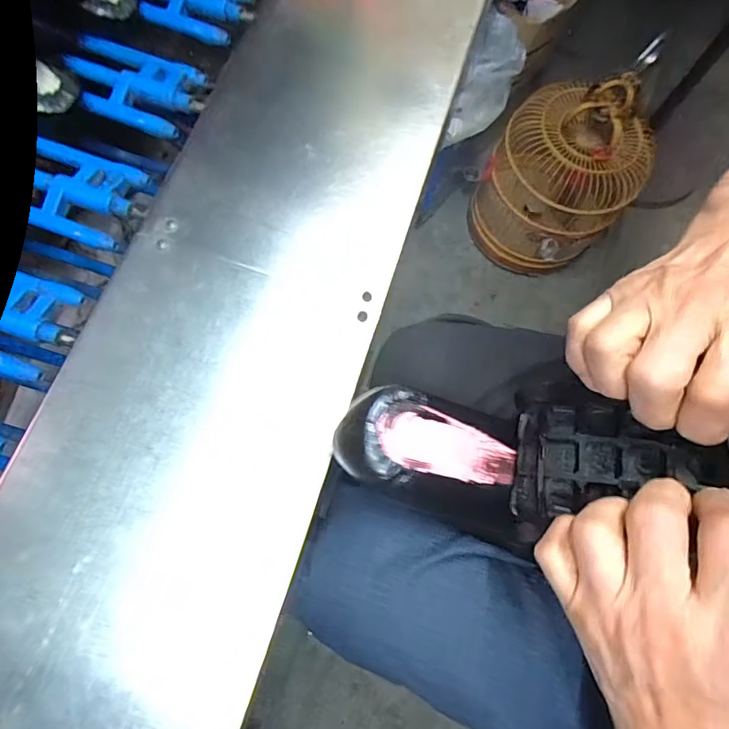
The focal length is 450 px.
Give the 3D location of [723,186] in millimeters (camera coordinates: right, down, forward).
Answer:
(199, -99, 252)

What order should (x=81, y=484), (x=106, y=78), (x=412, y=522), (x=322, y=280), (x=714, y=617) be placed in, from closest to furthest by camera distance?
(x=714, y=617), (x=412, y=522), (x=81, y=484), (x=322, y=280), (x=106, y=78)

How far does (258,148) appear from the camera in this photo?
1.470 feet

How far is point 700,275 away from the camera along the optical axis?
217mm

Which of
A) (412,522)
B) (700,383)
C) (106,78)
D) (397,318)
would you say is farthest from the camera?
(397,318)

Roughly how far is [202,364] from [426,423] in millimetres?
199

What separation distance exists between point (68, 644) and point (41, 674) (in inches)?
0.91

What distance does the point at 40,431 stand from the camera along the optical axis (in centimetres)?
34.7

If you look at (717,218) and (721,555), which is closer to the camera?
(721,555)

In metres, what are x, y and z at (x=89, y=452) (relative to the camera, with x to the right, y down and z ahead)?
(-0.212, 0.068, 0.351)

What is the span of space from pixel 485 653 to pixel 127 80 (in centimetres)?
62.9

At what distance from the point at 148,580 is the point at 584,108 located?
110.8 centimetres

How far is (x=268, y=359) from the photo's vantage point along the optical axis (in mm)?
386

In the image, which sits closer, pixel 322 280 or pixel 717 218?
pixel 717 218

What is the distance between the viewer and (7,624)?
0.320 metres

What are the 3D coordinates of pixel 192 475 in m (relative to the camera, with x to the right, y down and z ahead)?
(-0.134, 0.087, 0.355)

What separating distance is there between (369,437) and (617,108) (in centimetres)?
99.3

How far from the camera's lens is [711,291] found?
8.23 inches

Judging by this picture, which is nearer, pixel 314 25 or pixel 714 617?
pixel 714 617

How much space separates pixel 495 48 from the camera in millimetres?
844

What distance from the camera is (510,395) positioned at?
1.091 ft

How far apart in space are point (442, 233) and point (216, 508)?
1102 mm

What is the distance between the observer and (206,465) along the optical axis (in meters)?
0.359
